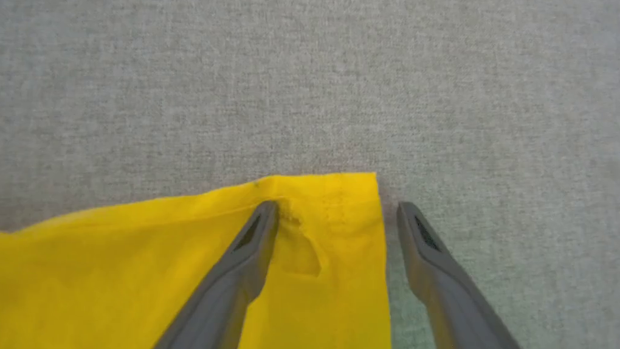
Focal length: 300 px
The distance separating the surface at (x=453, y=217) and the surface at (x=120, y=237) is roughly 11 centimetres.
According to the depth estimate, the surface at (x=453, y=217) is 11 centimetres from the camera.
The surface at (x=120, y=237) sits 10 centimetres from the camera.
